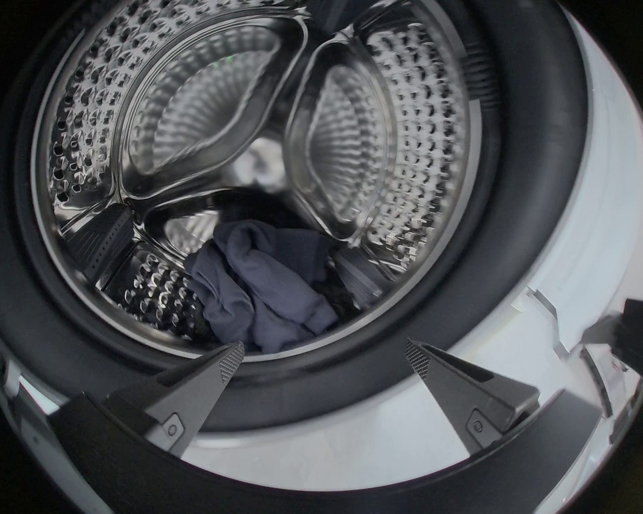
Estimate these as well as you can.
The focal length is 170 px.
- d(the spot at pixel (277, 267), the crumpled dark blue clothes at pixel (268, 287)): 2.3 cm
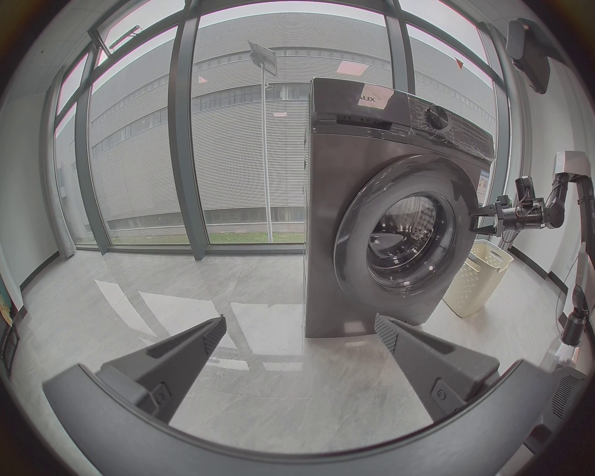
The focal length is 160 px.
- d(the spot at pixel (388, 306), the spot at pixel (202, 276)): 105.8 cm
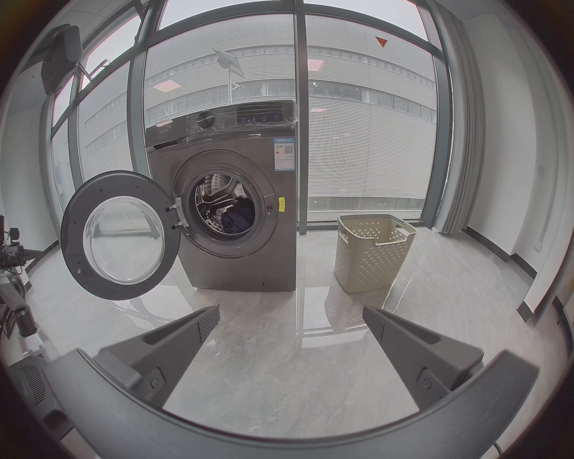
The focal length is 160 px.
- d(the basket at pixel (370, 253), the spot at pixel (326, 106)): 107.4 cm
